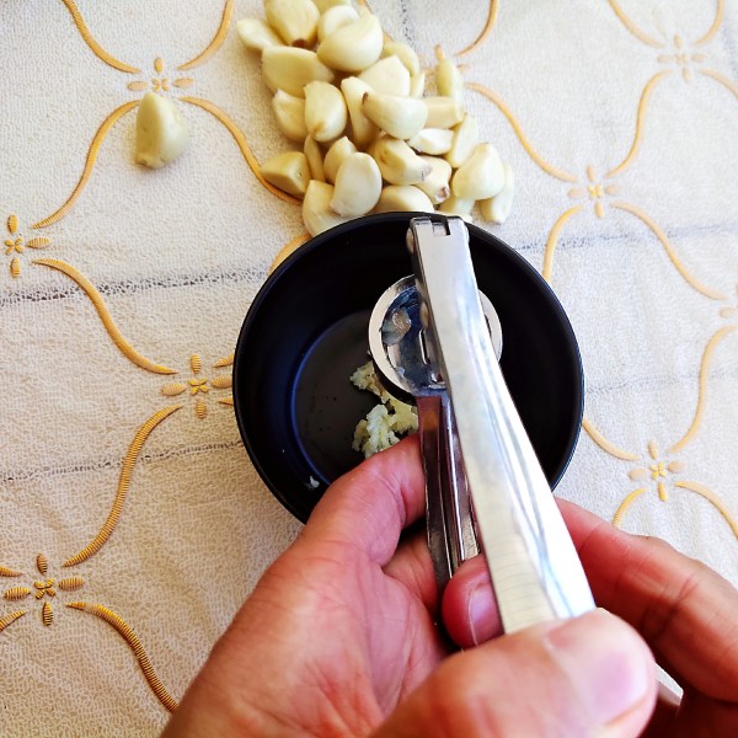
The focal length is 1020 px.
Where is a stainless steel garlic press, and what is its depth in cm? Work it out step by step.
Location: (472, 434)
Opposite edges: (410, 224), (535, 622)
Apparent size = √((535 - 410)² + (622 - 224)²) = 417 px
True size ≈ 11.1 cm
Depth = focal length · true size / apparent size = 1020 · 11.1 / 417 = 27.2 cm
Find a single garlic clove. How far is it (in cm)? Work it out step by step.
Location: (160, 130)
Opposite edges: (159, 95), (160, 166)
Apparent size = √((160 - 159)² + (166 - 95)²) = 71 px
True size ≈ 2.7 cm
Depth = focal length · true size / apparent size = 1020 · 2.7 / 71 = 38.8 cm
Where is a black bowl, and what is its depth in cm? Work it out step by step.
Location: (336, 343)
Opposite edges: (233, 373), (572, 331)
Apparent size = √((572 - 233)² + (373 - 331)²) = 342 px
True size ≈ 12.0 cm
Depth = focal length · true size / apparent size = 1020 · 12.0 / 342 = 35.8 cm
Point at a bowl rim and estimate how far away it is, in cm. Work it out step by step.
Location: (358, 226)
Opposite edges: (235, 345), (572, 327)
Apparent size = √((572 - 235)² + (345 - 327)²) = 337 px
True size ≈ 11.2 cm
Depth = focal length · true size / apparent size = 1020 · 11.2 / 337 = 33.9 cm
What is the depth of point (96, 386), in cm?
37.6
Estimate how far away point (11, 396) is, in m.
0.374
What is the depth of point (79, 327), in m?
0.382
